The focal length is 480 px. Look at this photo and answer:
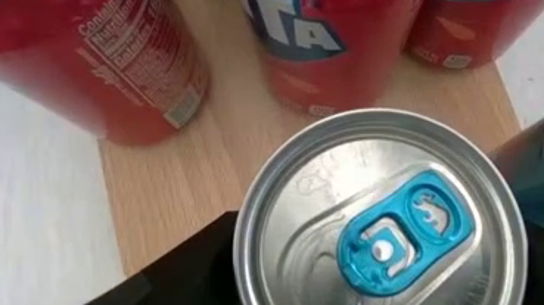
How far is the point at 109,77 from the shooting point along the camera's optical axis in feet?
0.52

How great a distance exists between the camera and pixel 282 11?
0.13 meters

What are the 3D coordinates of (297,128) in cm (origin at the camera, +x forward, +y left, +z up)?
(22.5, -1.2, 1.1)

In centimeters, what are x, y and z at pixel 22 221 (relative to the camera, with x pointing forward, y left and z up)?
(27.1, 13.3, -3.8)

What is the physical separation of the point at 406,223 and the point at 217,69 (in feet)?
0.56

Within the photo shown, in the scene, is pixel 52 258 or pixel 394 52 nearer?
pixel 394 52

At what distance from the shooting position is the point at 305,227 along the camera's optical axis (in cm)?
8.5

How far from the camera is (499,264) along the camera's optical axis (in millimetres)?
78

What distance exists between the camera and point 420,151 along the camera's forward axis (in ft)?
0.28

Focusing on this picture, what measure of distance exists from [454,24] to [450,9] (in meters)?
0.01

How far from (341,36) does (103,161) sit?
13.6 centimetres

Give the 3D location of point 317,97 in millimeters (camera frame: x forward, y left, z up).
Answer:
(194, -19, 22)

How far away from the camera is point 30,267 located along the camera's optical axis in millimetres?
265

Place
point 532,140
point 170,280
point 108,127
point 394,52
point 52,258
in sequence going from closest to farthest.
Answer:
point 170,280, point 532,140, point 394,52, point 108,127, point 52,258

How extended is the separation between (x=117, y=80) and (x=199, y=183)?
0.07 metres

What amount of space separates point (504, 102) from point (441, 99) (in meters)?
0.03

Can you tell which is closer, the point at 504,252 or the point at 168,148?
the point at 504,252

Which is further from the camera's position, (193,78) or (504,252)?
(193,78)

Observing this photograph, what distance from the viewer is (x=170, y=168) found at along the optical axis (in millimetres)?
224

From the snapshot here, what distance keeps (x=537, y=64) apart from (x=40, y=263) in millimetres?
298

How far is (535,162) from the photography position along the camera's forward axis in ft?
0.37

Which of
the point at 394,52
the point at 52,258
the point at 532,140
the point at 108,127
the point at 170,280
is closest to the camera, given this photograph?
the point at 170,280

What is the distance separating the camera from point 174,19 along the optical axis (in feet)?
0.58
